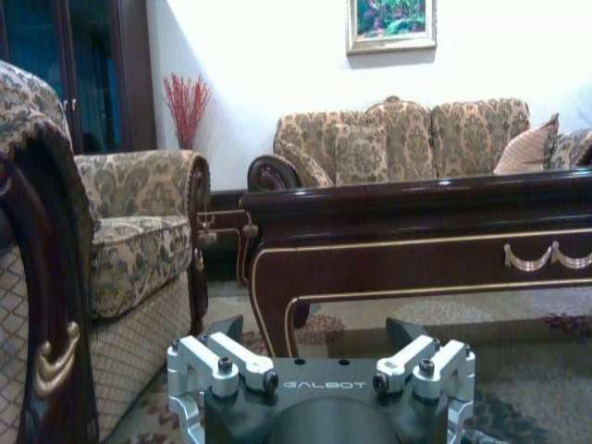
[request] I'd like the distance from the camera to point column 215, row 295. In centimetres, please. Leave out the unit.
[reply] 188.5
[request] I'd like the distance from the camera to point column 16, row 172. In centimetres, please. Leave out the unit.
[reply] 52.3
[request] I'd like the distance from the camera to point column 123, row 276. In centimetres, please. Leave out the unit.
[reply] 79.5
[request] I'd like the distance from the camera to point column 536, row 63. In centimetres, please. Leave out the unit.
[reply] 258.6
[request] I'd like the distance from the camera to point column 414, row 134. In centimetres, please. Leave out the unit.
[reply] 238.8
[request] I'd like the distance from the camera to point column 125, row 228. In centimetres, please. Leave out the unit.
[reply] 87.5
